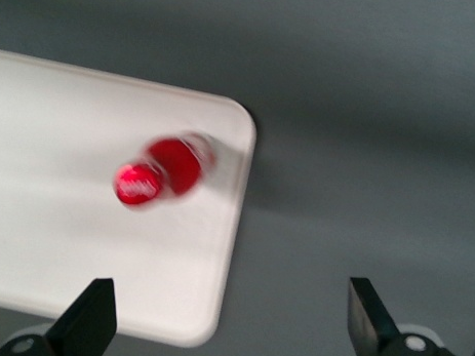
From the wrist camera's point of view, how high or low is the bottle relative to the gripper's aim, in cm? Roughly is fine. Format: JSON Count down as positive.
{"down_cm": -3}
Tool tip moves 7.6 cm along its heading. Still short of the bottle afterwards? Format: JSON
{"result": true}
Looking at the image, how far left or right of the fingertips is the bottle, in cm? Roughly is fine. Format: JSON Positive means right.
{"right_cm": -5}
